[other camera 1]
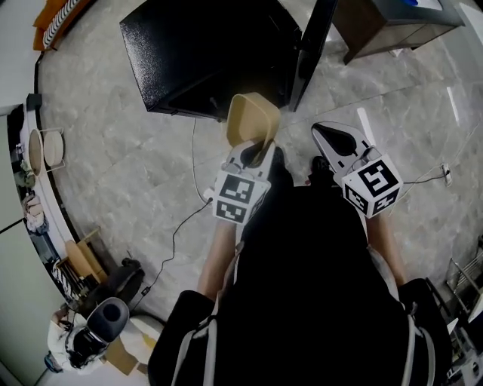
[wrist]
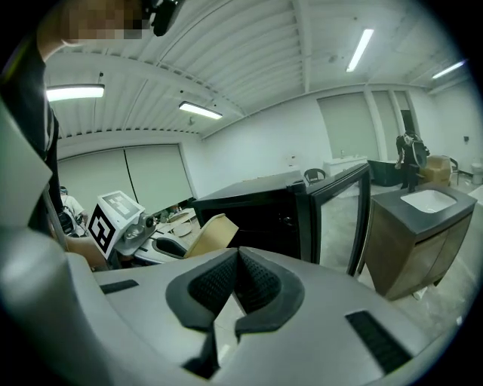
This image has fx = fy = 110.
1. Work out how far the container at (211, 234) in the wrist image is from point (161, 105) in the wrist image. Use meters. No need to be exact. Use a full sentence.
In the real scene, the container at (211, 234) in the wrist image and point (161, 105) in the wrist image are separated by 3.0 metres, point to point.
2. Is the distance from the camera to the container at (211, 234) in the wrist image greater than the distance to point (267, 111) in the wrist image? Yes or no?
No
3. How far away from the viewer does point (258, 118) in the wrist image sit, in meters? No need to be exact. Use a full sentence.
Point (258, 118) in the wrist image appears at a camera distance of 3.1 metres.
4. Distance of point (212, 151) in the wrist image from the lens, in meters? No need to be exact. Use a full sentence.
The camera depth at point (212, 151) in the wrist image is 4.1 metres.
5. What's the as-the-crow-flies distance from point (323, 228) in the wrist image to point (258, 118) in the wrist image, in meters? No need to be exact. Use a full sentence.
The segment joining point (323, 228) in the wrist image and point (258, 118) in the wrist image has a length of 3.8 metres.
